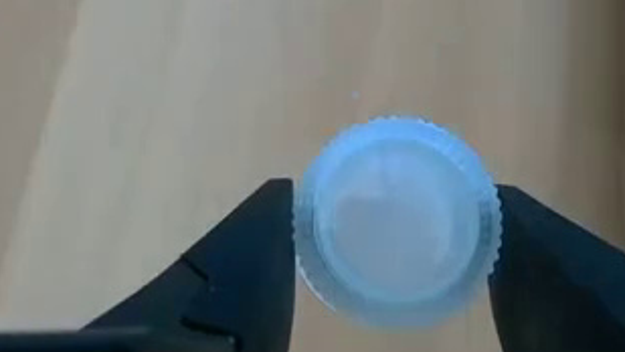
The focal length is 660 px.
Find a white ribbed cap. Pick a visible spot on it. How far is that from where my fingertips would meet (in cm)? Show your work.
Where the fingertips would meet: pixel (402, 219), depth ≈ 11.0 cm
White ribbed cap: pixel (397, 197), depth ≈ 9.9 cm
Forward = object depth - fingertip depth = 9.9 - 11.0 = -1.1 cm
Right of the fingertips ≈ -0.2 cm
Down from the fingertips ≈ -0.5 cm
Distance = √(forward² + right² + down²) = √((-1.1)² + (-0.2)² + (-0.5)²) = 1.2 cm
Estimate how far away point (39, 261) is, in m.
0.282
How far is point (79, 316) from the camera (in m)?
0.277
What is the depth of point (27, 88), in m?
0.301
